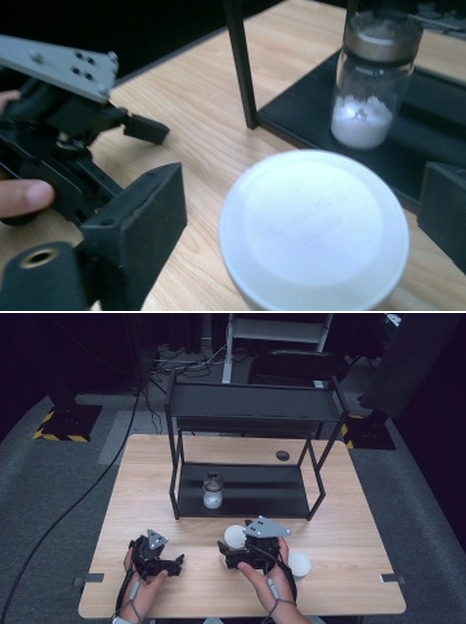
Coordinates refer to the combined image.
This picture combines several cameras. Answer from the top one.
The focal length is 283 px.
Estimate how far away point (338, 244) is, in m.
0.08
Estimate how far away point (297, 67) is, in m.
0.40
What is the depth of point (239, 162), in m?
0.28
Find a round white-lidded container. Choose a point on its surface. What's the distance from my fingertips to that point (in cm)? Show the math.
Where the fingertips would meet: pixel (296, 171), depth: about 11.2 cm
Round white-lidded container: pixel (314, 224), depth: about 8.1 cm
Forward = object depth - fingertip depth = 8.1 - 11.2 = -3.1 cm
Right of the fingertips: about 0.3 cm
Down from the fingertips: about 1.3 cm
Total distance = sqrt(forward^2 + right^2 + down^2) = sqrt((-3.1)^2 + 0.3^2 + 1.3^2) = 3.4 cm
